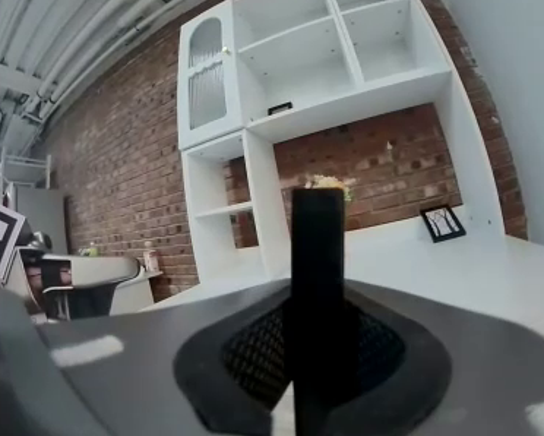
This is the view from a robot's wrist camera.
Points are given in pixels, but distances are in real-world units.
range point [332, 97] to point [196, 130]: 50.0 cm
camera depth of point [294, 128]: 75.4 cm
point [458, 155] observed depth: 55.2 cm
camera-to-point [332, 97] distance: 56.0 cm
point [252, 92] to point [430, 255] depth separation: 25.1 cm
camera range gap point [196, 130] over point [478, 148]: 35.3 cm
